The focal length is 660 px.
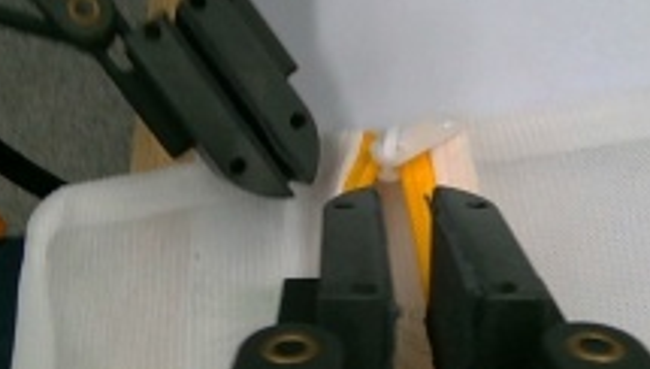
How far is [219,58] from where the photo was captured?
4.65 inches

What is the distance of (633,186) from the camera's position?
0.439 ft

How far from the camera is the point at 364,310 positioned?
69 mm

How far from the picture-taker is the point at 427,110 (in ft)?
0.491

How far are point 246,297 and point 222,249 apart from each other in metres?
0.012

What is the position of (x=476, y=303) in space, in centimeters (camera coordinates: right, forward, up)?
(1.6, 7.0, -1.3)

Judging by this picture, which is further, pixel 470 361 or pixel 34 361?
pixel 34 361

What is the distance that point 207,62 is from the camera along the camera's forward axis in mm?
120

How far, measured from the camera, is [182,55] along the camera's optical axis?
116mm

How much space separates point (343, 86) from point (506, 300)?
3.73 inches

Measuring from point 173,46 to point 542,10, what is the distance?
0.305ft

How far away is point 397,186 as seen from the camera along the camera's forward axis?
0.401 ft

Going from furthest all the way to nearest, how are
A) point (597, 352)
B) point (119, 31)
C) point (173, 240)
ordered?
point (173, 240) → point (119, 31) → point (597, 352)

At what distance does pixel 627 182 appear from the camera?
13.4cm

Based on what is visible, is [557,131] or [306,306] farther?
[557,131]

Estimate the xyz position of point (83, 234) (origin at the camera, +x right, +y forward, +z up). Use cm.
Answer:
(-5.3, 14.5, -1.1)

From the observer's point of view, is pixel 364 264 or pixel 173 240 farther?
pixel 173 240

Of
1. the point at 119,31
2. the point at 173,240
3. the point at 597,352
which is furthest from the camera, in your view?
the point at 173,240

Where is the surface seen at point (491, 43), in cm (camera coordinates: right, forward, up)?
(4.0, 15.6, 3.4)

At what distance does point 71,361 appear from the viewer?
133 mm
